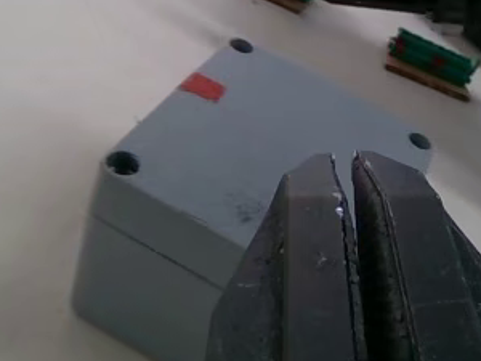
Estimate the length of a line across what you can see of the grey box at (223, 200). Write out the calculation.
Physical size: about 9.9 cm
Opposite edges: (91, 324), (342, 90)
Apparent size = sqrt((342 - 91)^2 + (324 - 90)^2) = 343 px
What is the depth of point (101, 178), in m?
0.141
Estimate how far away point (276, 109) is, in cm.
18.0
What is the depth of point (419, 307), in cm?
6.2
